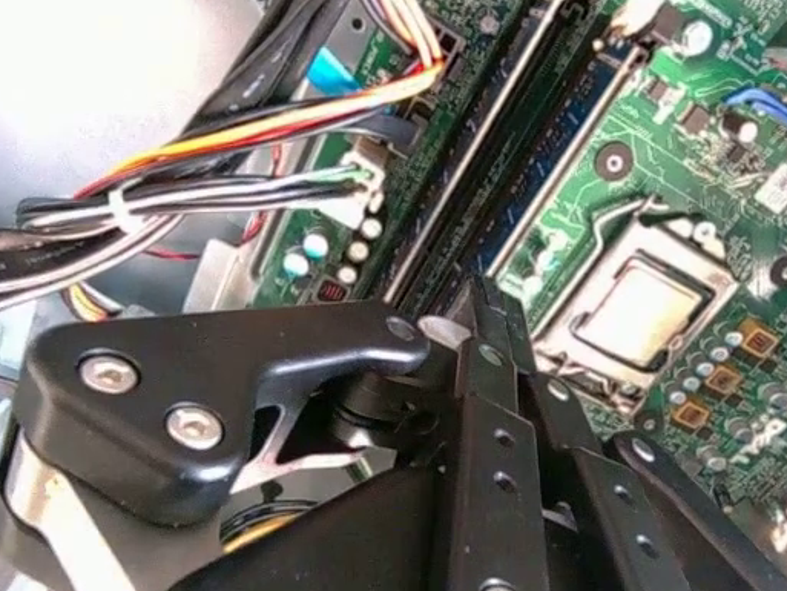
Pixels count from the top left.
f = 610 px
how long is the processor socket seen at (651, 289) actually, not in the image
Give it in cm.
~7.0cm
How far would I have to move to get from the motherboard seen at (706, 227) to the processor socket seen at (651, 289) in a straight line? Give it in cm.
~2.6cm
